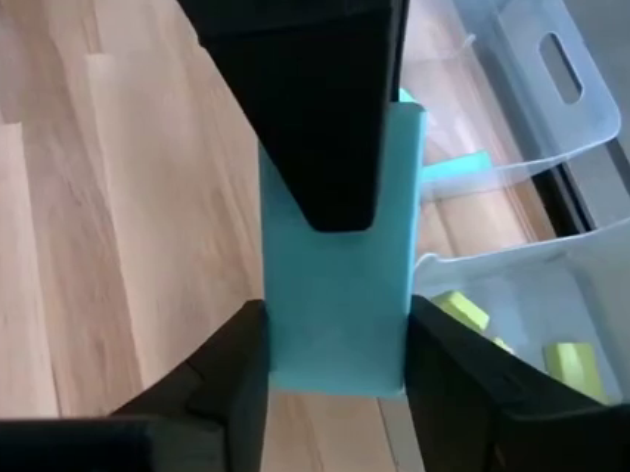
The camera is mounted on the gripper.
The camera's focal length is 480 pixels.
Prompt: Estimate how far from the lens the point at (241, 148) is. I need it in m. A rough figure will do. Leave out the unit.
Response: 0.33

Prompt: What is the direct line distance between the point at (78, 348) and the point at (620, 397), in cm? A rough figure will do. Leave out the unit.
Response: 36

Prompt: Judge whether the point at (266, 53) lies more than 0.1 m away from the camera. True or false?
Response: false

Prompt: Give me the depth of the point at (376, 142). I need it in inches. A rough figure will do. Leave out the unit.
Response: 3

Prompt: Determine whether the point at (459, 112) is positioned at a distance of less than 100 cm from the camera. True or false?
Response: true

